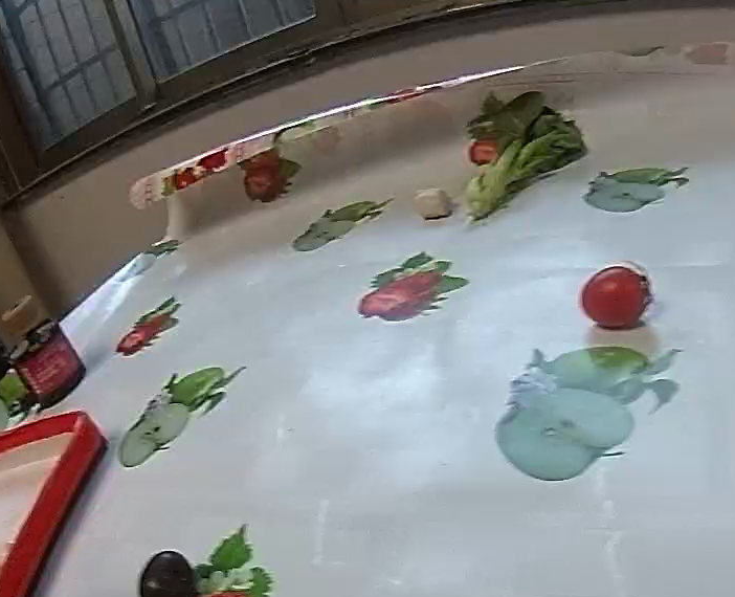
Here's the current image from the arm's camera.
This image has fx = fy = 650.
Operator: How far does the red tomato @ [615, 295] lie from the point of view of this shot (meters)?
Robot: 0.307 m
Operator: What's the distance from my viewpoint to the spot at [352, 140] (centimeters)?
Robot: 67.8 cm
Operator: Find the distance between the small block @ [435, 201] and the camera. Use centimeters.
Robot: 52.3 cm
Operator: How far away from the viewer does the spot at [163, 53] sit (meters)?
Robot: 1.812 m
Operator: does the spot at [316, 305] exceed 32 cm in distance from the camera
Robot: Yes
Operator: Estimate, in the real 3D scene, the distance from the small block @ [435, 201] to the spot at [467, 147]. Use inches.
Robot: 5.4 in
